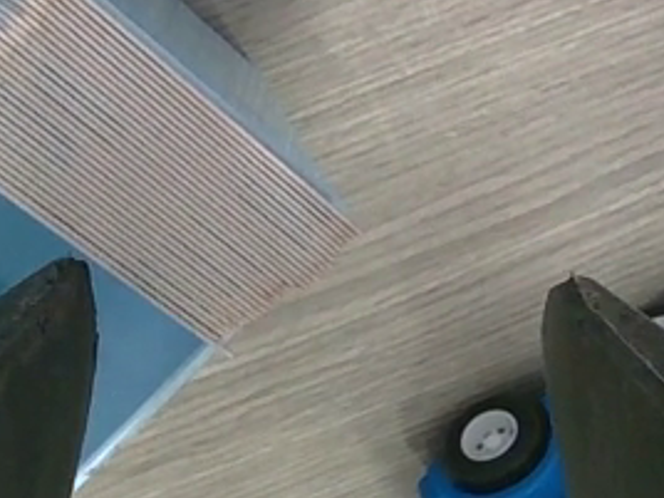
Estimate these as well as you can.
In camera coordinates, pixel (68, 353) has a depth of 5.2 in.
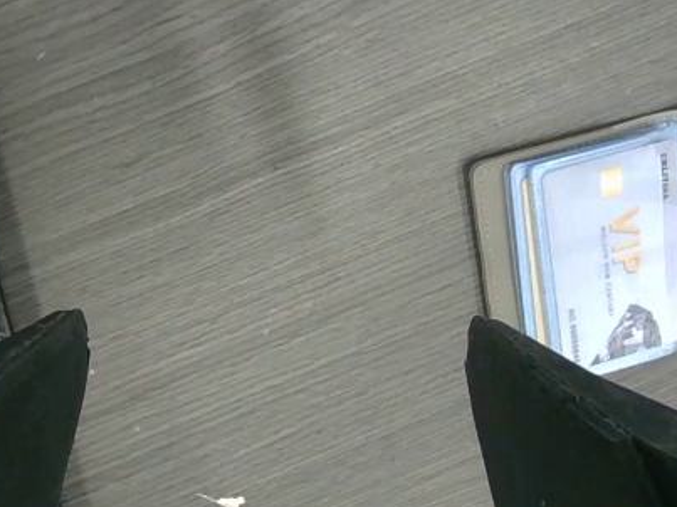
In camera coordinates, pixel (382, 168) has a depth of 10.6 in.
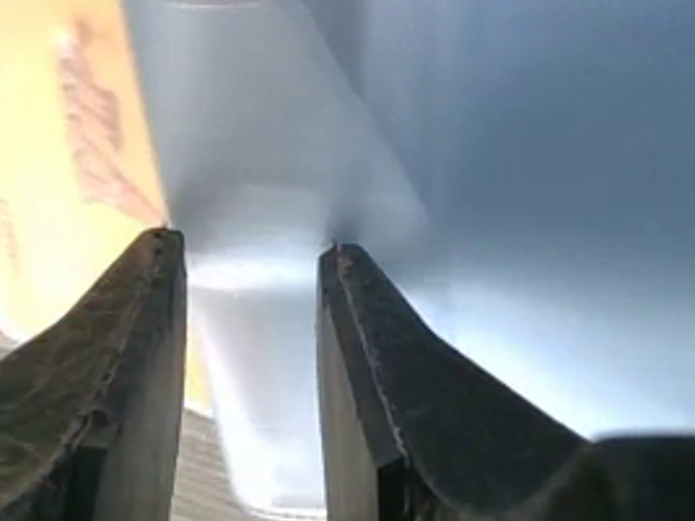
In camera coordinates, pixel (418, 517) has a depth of 2.5 in.
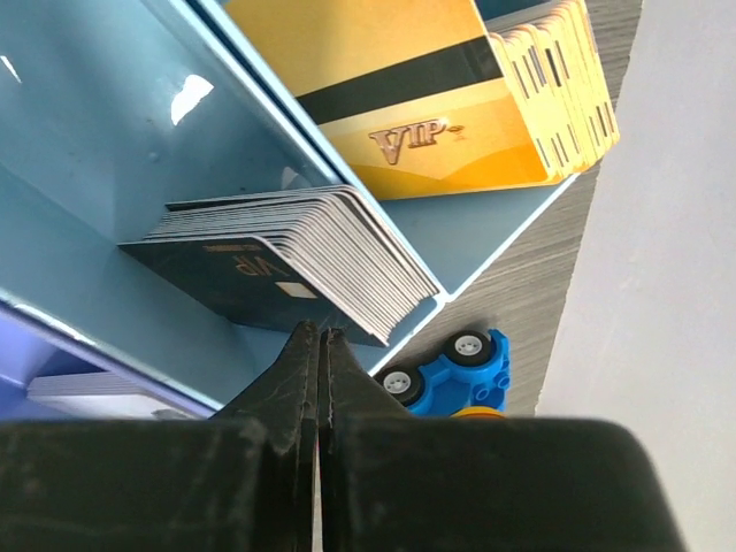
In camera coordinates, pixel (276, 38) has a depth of 6.1 in.
